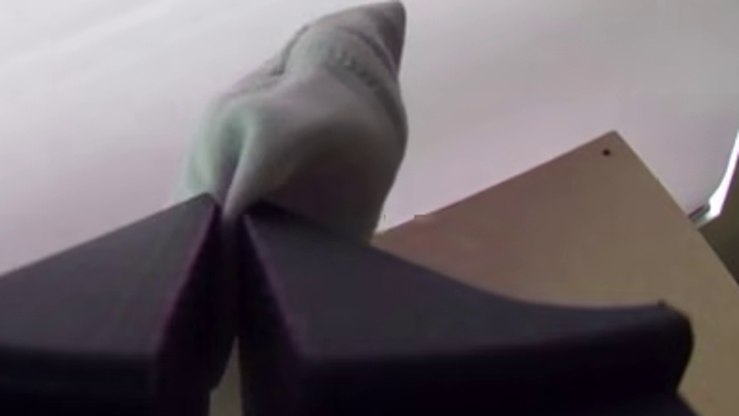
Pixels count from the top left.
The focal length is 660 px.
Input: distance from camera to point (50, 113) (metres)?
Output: 0.409 m
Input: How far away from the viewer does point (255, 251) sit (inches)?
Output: 3.1 in
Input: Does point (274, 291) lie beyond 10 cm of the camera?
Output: no
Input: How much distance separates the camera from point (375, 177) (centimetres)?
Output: 12.1 cm
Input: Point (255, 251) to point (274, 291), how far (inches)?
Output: 0.6 in
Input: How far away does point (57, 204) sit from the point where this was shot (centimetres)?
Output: 46.3 cm
